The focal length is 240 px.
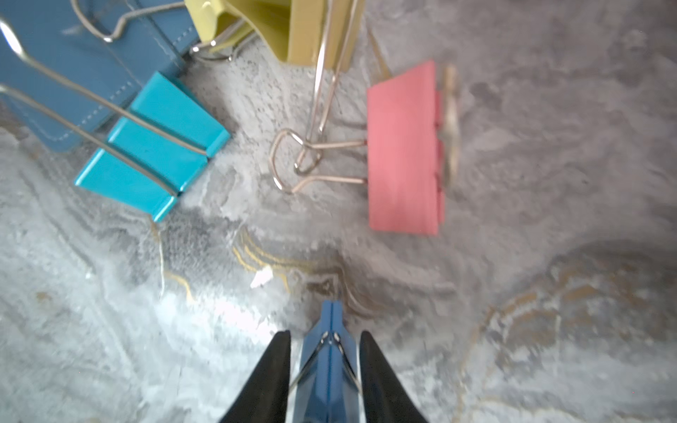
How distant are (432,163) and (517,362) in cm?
10.1

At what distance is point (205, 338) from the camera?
116mm

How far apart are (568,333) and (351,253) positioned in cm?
10.3

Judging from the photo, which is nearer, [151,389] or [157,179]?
[157,179]

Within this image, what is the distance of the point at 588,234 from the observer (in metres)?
0.102

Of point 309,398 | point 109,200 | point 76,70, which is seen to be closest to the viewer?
point 309,398

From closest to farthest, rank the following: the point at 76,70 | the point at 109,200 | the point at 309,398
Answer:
the point at 309,398
the point at 76,70
the point at 109,200

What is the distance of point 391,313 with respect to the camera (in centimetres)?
11.0

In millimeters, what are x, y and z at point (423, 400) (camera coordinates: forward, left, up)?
(112, -47, -85)

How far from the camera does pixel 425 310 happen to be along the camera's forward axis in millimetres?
109

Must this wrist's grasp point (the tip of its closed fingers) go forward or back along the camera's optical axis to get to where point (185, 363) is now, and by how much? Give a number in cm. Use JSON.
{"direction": "forward", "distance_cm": 2.3}

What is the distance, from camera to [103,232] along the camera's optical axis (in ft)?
0.381

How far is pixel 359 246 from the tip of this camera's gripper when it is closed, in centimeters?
4.0

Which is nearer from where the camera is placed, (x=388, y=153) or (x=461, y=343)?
(x=388, y=153)

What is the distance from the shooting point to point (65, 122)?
9.3 cm

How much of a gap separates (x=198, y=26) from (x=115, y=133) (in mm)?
49

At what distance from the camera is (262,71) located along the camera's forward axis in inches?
4.17

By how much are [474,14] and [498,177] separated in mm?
65

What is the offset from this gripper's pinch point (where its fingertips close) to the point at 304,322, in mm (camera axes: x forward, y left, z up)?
(18, 11, 0)

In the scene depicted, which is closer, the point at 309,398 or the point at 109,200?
the point at 309,398

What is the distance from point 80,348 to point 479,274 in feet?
0.653

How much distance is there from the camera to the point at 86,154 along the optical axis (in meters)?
0.114

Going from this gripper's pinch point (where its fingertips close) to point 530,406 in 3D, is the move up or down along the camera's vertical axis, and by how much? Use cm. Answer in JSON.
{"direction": "down", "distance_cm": 3.5}

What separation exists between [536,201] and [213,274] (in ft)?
0.492

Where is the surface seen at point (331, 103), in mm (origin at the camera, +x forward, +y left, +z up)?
(105, -3, 43)

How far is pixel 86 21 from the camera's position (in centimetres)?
8.8

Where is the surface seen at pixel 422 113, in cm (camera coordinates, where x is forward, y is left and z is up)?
(7.8, -3.2, 2.9)
